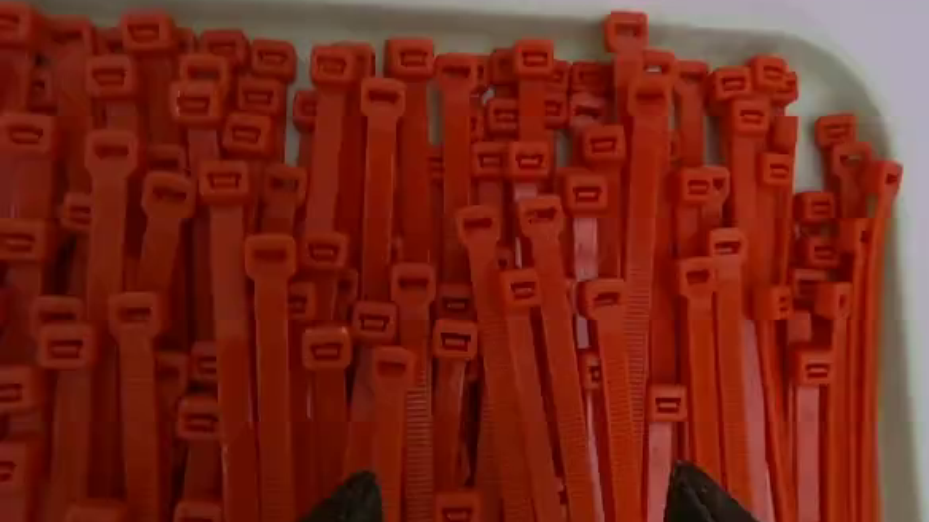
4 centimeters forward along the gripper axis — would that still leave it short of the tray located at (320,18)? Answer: yep
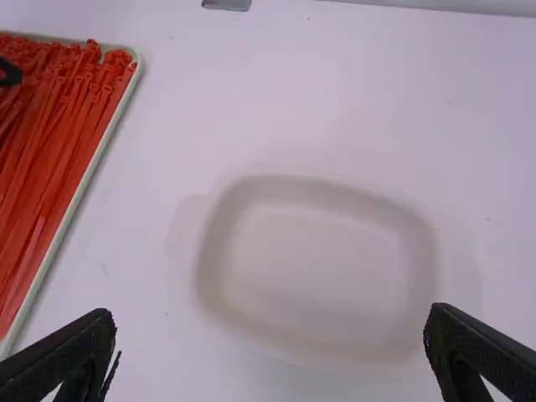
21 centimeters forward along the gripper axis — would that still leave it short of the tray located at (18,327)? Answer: nope
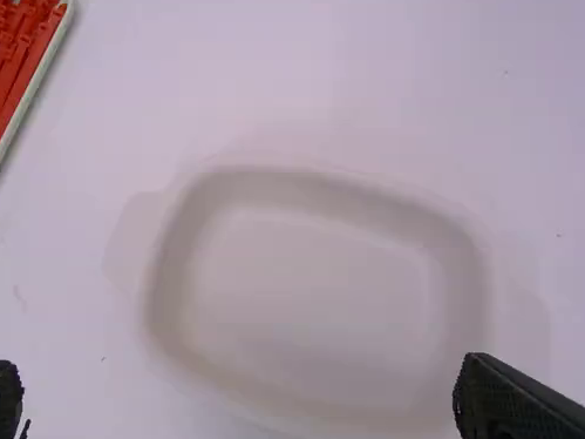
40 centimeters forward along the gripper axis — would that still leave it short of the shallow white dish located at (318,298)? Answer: nope
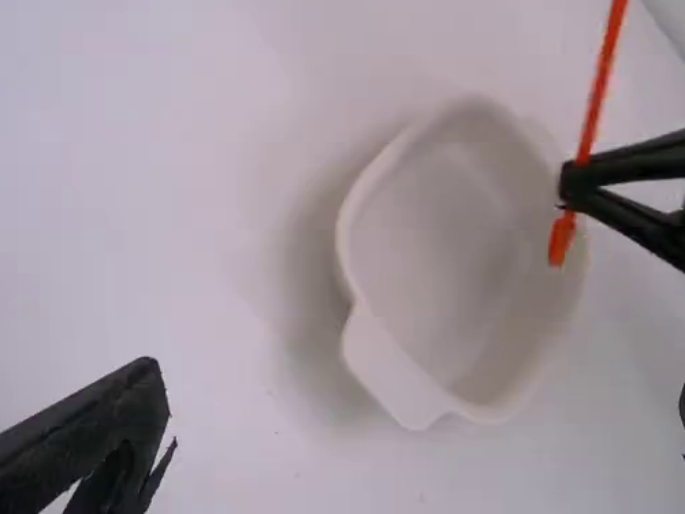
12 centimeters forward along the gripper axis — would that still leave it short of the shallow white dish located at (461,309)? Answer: yep
